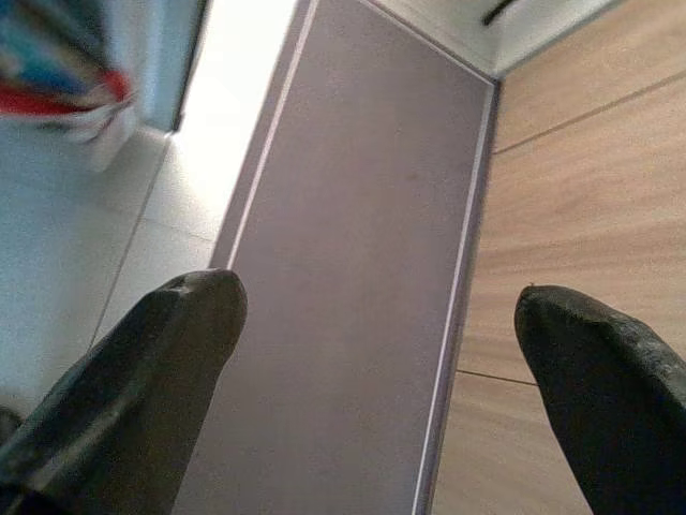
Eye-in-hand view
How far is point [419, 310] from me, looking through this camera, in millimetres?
844 mm
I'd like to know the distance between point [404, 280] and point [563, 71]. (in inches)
20.0 in
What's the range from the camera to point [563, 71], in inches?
33.0 in
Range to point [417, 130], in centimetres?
89.1 cm
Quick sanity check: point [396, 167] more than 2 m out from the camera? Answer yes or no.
No
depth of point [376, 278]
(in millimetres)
816 mm
